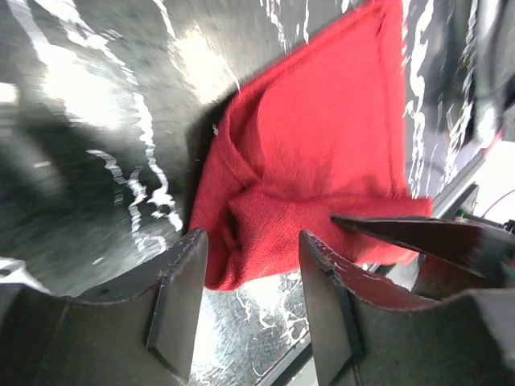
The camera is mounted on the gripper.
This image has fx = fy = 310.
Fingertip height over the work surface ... 4 centimetres
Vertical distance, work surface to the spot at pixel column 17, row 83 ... 0 centimetres
